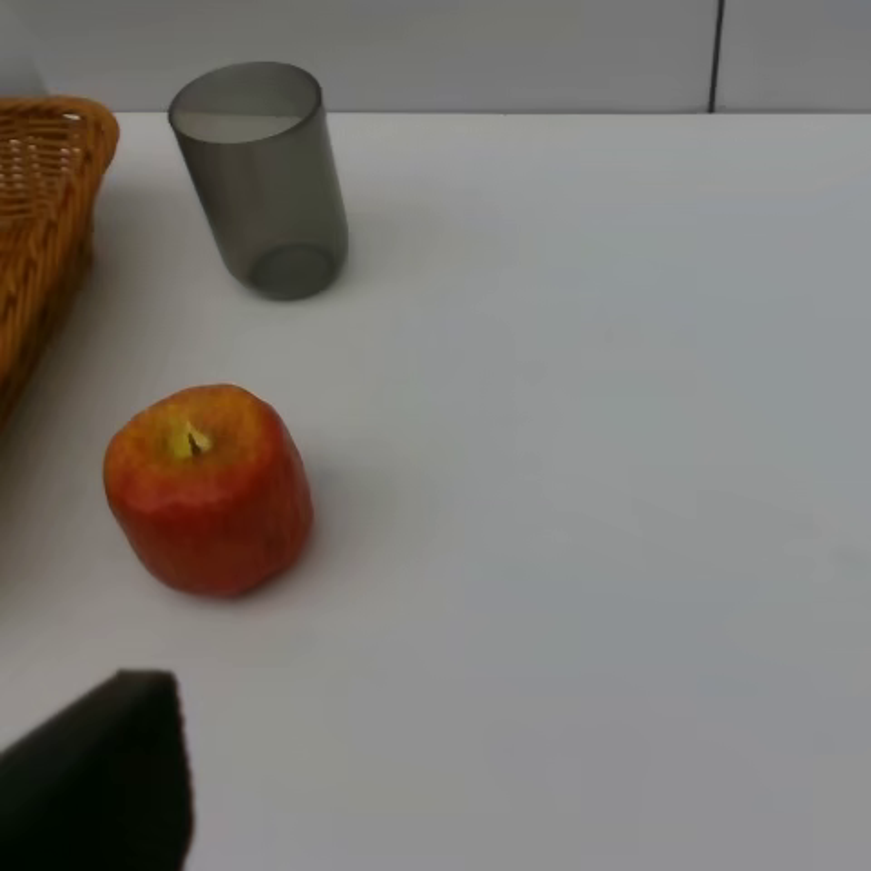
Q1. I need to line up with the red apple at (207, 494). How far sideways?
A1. 5.3 inches to the left.

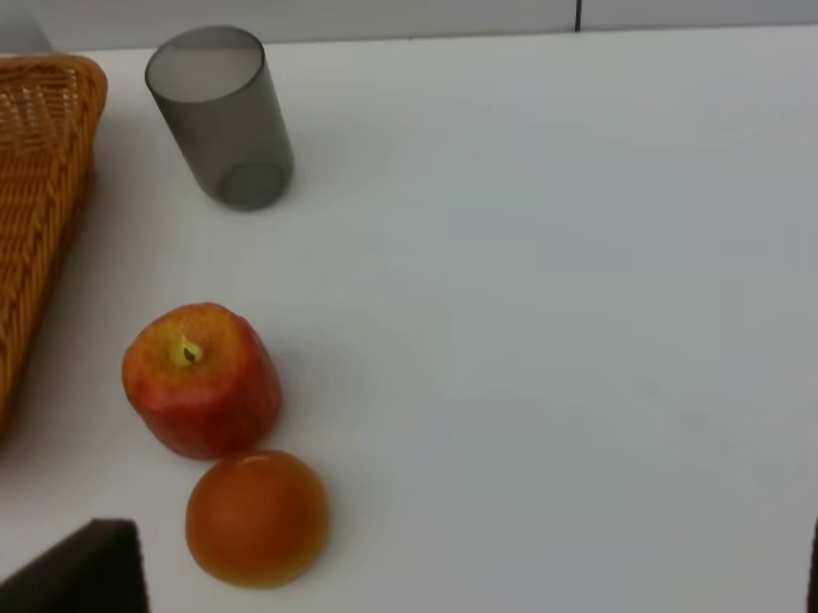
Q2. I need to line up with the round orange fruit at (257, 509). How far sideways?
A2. 3.5 inches to the left.

